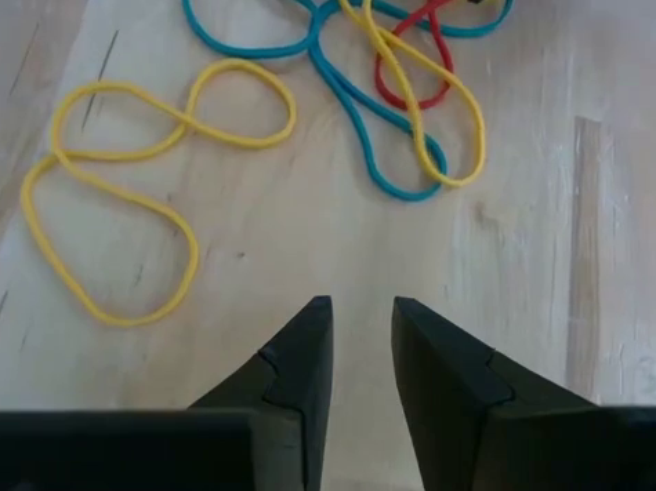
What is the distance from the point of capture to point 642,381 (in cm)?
15.1

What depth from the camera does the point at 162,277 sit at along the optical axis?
0.134 metres

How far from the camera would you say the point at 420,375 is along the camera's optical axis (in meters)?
0.086

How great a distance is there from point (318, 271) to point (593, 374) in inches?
3.86

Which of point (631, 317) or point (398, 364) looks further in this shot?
point (631, 317)

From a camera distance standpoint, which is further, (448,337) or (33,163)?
(33,163)

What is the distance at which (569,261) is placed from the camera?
156 millimetres

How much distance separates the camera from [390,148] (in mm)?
154

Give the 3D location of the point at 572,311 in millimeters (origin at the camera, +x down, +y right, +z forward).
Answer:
(22, 83, 152)

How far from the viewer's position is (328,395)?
0.081 metres

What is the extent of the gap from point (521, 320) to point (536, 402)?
9.4 cm

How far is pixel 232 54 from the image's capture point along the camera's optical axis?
151mm

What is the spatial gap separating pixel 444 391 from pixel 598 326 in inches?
4.20

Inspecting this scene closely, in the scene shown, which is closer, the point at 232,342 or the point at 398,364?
the point at 398,364

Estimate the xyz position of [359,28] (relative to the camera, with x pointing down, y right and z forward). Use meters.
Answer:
(-0.078, 0.011, 0.161)

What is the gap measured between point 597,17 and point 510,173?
0.083 meters

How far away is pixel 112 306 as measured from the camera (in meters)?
0.130
